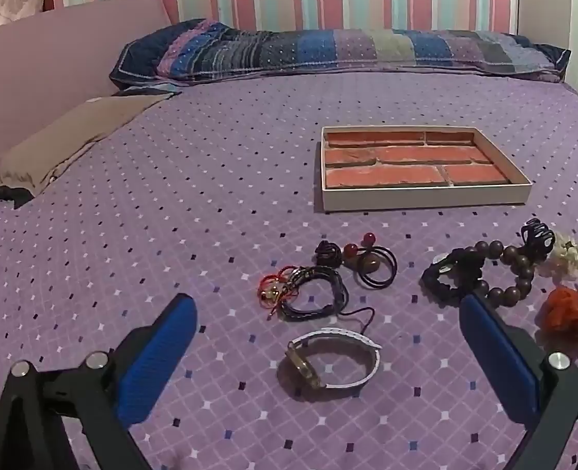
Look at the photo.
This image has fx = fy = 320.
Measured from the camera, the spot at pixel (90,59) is 1.127 m away.
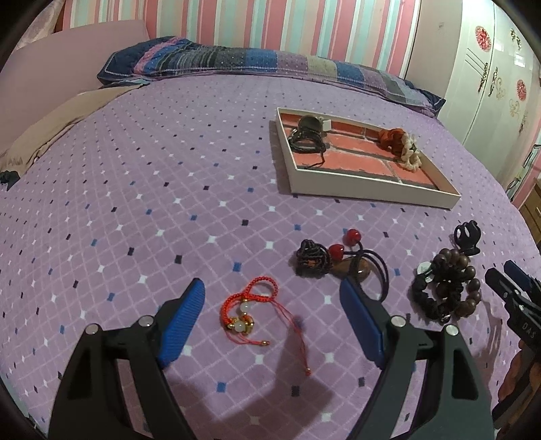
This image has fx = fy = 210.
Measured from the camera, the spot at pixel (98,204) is 0.198 m away.
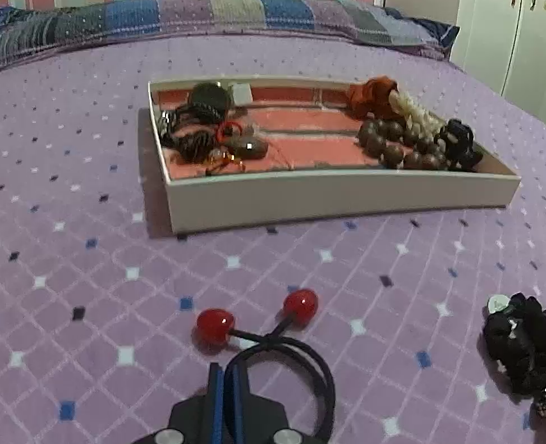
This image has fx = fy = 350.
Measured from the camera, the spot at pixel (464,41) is 1.179 m away.
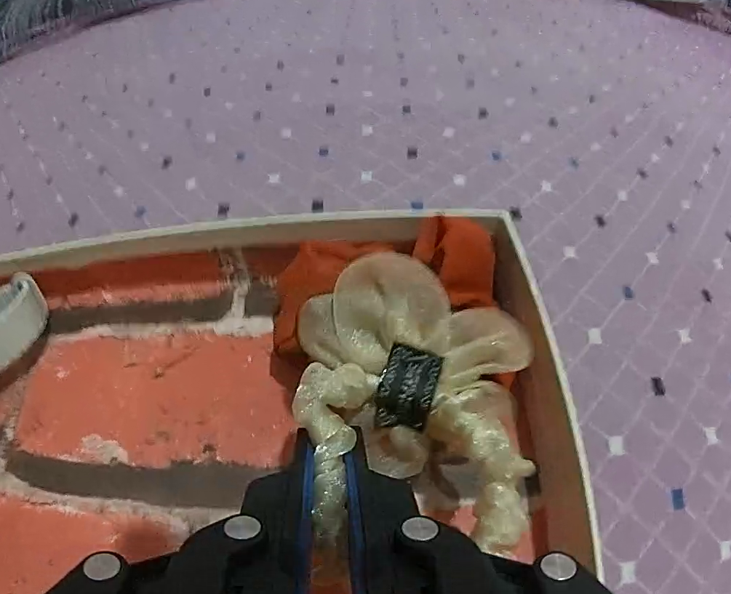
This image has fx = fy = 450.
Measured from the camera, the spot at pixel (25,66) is 0.573 m away.
